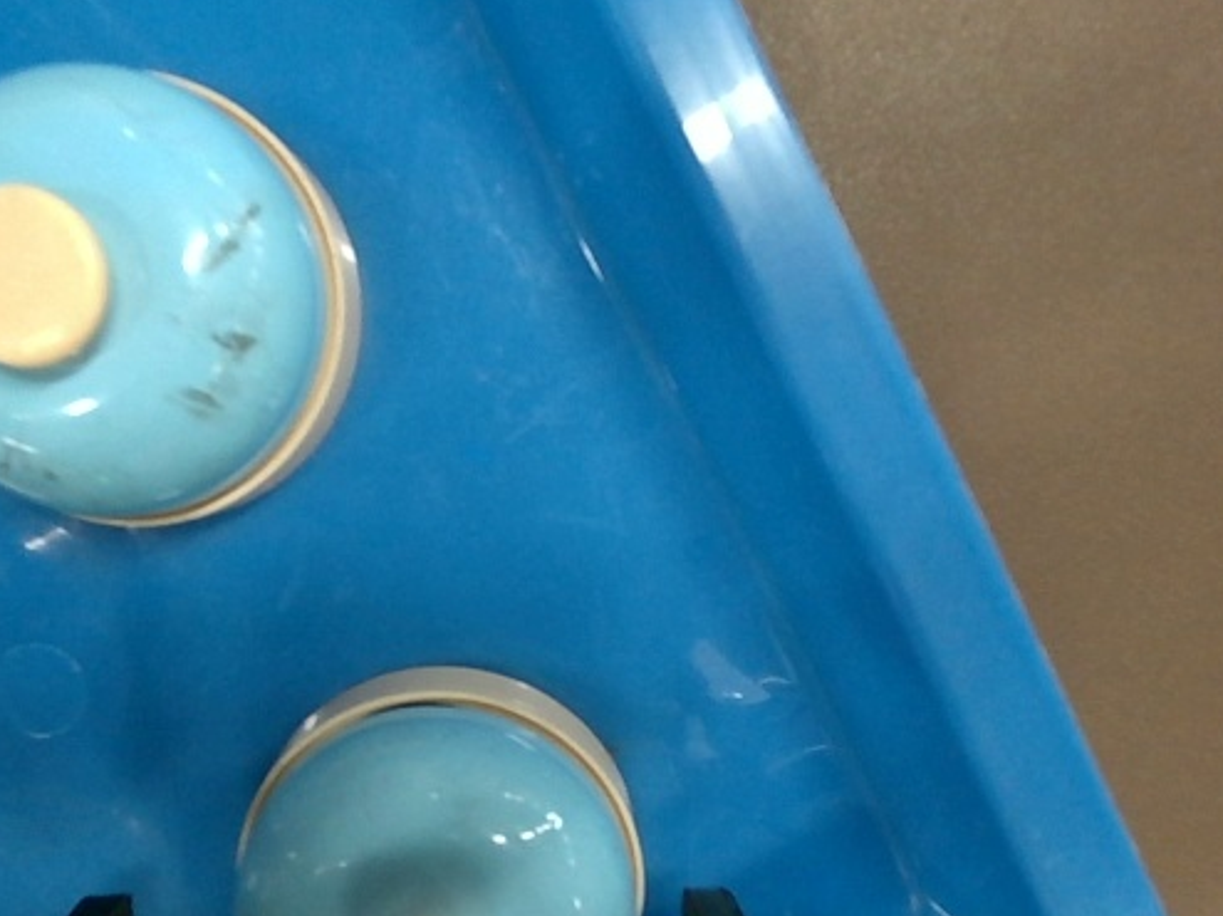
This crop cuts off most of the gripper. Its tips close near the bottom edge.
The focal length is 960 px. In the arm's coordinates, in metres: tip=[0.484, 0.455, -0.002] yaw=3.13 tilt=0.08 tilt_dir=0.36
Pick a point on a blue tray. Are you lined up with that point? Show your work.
Blue tray: pixel (632, 471)
Going straight down, the gripper lands at: (407, 912)
Offset right in the image ≈ 0.037 m
Offset up in the image ≈ 0.075 m
Image right, in the arm's axes = (cos(yaw), sin(yaw)) = (cos(3.13), sin(3.13)) = (-1.000, 0.012)
Image up, in the arm's axes = (-sin(yaw), cos(yaw)) = (-0.012, -1.000)
Move = offset right × image right + offset up × image up = 0.037 × (-1.000, 0.012) + 0.075 × (-0.012, -1.000) = (-0.038, -0.075) m
Goal = tip + move = (0.484, 0.455) + (-0.038, -0.075) = (0.446, 0.380) m
Length of the move = √((-0.038)² + (-0.075)²) = 0.084 m
Lined up (within 0.02 m)? 0.084 ≥ 0.02, so no
